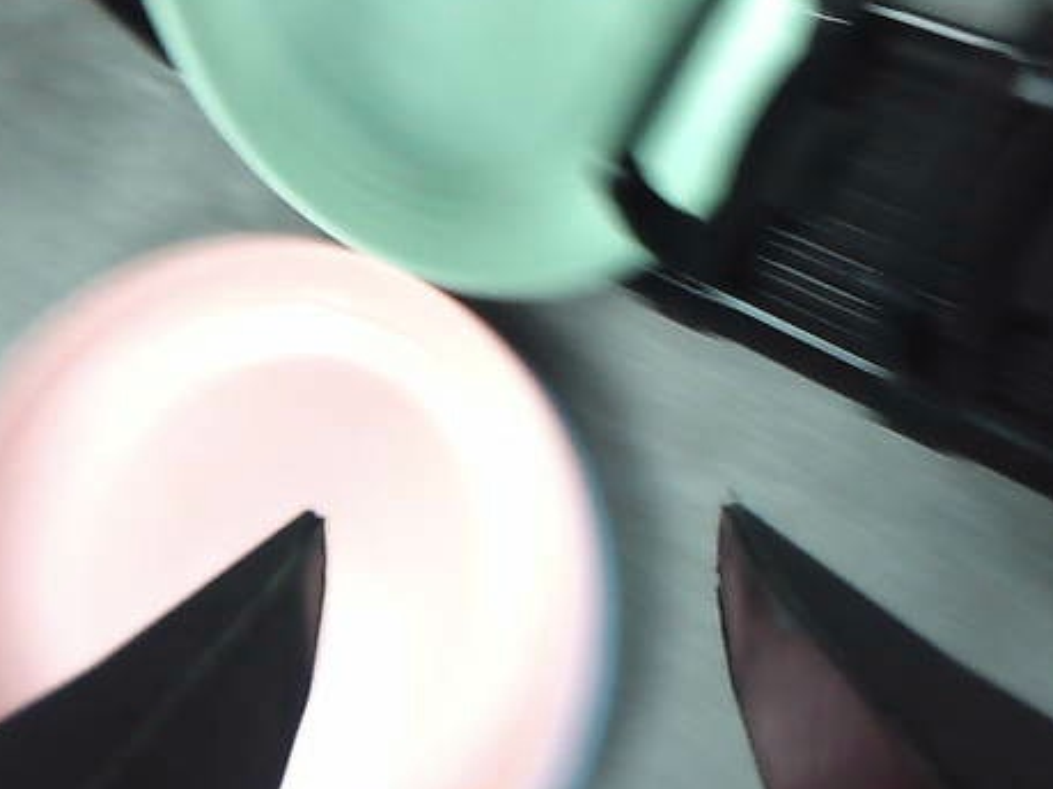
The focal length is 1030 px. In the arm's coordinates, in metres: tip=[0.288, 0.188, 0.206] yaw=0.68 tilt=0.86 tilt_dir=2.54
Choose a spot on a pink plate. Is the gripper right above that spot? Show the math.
Pink plate: at (248, 505)
Where the gripper would land: (723, 684)
Gap right in the image ≈ -0.141 m
Gap up in the image ≈ 0.053 m
Image right, in the arm's axes = (cos(yaw), sin(yaw)) = (cos(0.68), sin(0.68)) = (0.778, 0.629)
Image up, in the arm's axes = (-sin(yaw), cos(yaw)) = (-0.629, 0.778)
Move = gap right × image right + gap up × image up = -0.141 × (0.778, 0.629) + 0.053 × (-0.629, 0.778) = (-0.143, -0.047) m
Goal = tip + move = (0.288, 0.188) + (-0.143, -0.047) = (0.145, 0.141) m
Length of the move = √((-0.143)² + (-0.047)²) = 0.151 m
Lined up (within 0.02 m)? 0.151 ≥ 0.02, so no
